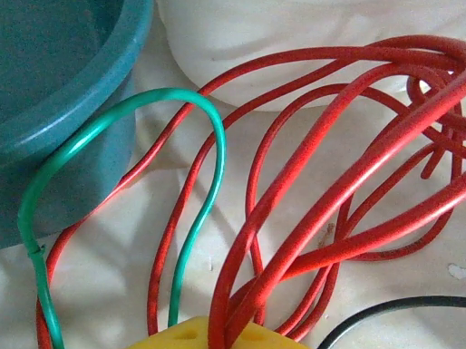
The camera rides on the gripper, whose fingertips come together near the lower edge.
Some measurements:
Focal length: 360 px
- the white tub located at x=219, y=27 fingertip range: 8.7 cm.
